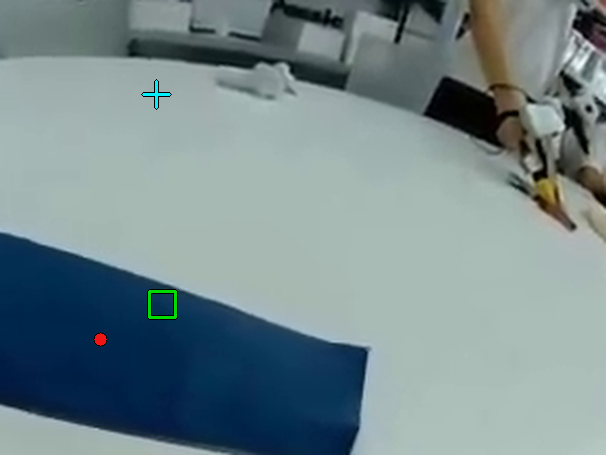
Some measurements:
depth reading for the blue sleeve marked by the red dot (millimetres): 196
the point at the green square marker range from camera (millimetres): 232
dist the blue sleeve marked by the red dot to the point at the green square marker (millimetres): 44
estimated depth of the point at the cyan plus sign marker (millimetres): 633
